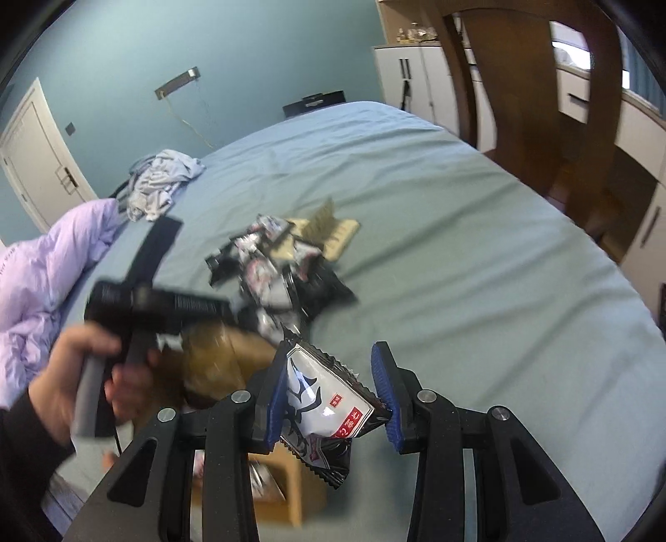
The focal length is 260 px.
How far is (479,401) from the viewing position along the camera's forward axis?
0.18 metres

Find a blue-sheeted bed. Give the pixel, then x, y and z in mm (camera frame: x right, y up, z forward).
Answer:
(437, 234), at (135, 63, 307)

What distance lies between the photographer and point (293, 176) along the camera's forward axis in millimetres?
492

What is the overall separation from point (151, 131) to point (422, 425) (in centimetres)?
207.5

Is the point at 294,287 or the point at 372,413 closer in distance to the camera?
the point at 372,413

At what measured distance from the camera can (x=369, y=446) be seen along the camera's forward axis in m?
0.19

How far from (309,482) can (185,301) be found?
16.3 cm

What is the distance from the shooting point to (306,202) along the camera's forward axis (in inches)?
16.42

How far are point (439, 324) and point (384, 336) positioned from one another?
0.184ft

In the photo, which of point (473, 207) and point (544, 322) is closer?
point (544, 322)

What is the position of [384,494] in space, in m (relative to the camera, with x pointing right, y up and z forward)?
(0.044, -0.175, 0.157)

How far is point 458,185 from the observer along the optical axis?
0.36 meters

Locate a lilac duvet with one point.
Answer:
[46,276]

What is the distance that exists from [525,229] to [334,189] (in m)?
0.31

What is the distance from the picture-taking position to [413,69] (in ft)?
3.38

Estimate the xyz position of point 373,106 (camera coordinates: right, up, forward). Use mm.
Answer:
(140, 604, 724)

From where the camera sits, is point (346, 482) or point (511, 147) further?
point (511, 147)

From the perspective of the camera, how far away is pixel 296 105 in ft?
4.49

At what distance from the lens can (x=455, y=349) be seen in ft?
0.71
